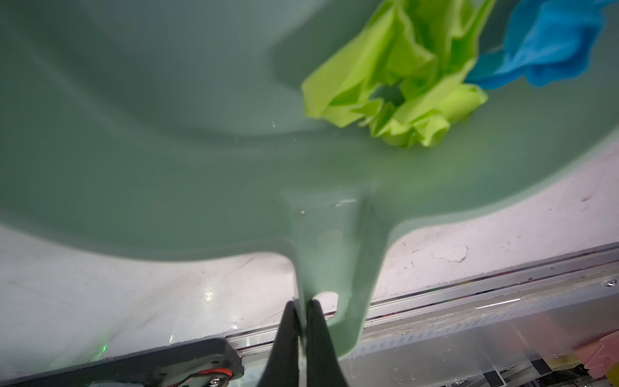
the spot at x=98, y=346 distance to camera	0.140 m
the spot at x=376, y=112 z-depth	0.060 m
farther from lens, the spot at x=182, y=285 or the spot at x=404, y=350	The spot at x=404, y=350
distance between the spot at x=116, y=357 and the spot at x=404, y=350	0.288 m
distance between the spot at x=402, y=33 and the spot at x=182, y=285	0.133 m
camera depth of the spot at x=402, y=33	0.048 m
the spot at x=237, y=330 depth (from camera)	0.161 m
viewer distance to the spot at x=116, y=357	0.157 m
